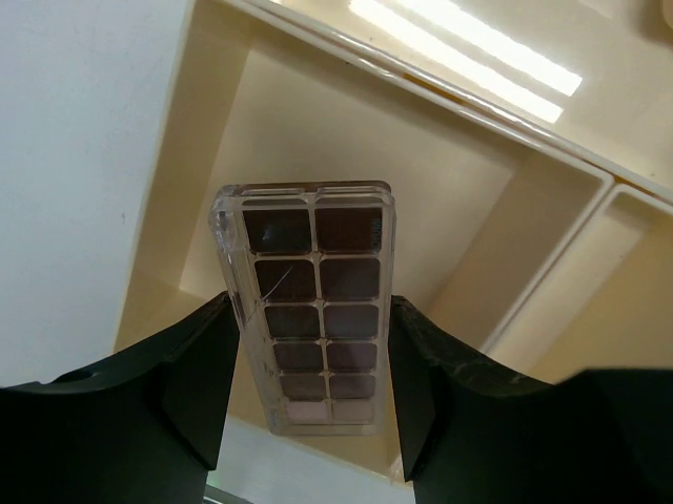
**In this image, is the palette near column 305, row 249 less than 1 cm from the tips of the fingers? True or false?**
False

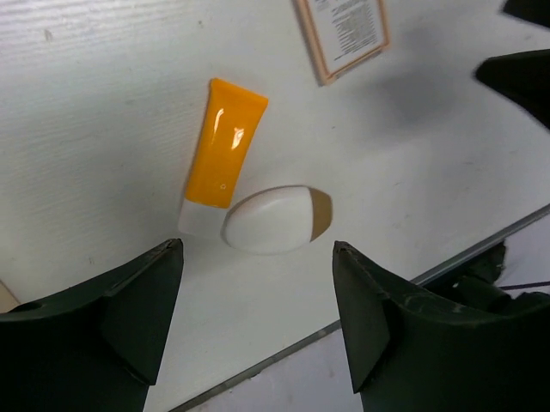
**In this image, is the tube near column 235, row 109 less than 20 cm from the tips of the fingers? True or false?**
True

